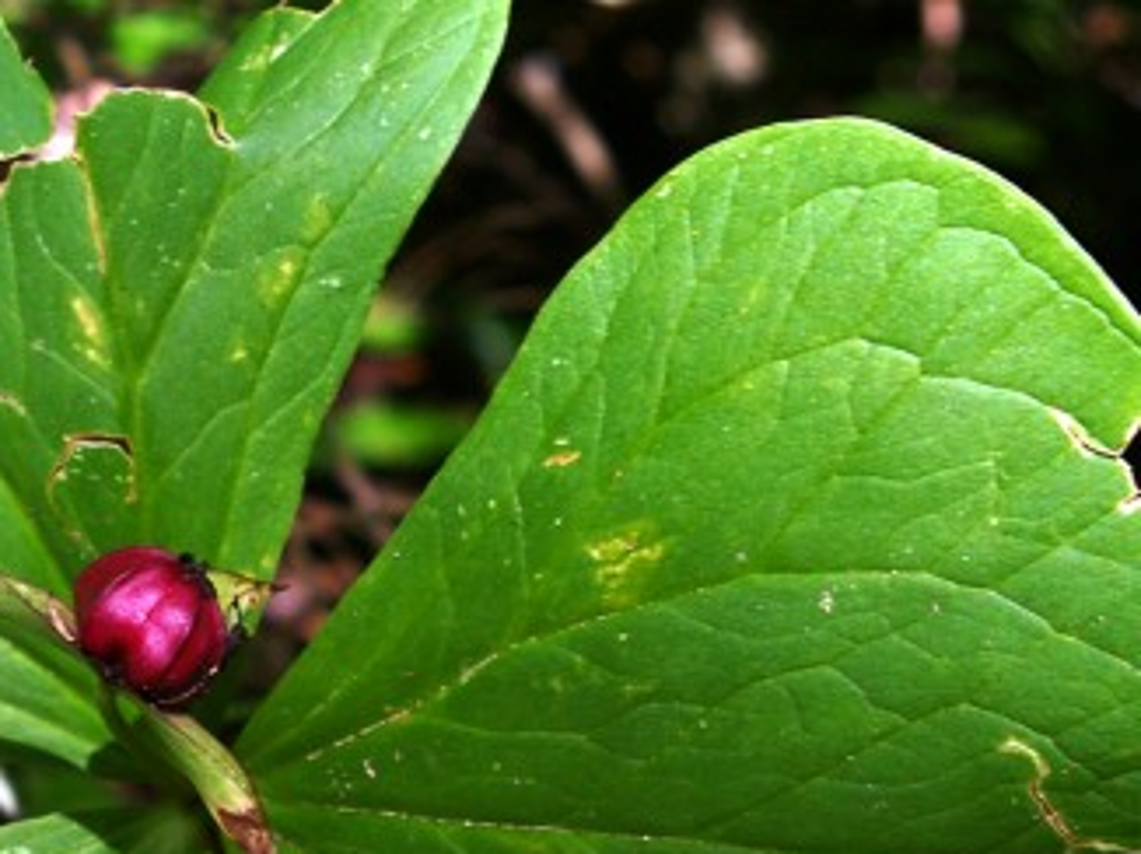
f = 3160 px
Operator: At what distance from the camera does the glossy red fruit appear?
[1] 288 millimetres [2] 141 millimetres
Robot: 1
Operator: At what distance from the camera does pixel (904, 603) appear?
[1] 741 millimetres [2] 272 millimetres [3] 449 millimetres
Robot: 2
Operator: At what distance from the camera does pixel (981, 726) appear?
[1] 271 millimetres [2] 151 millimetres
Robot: 1
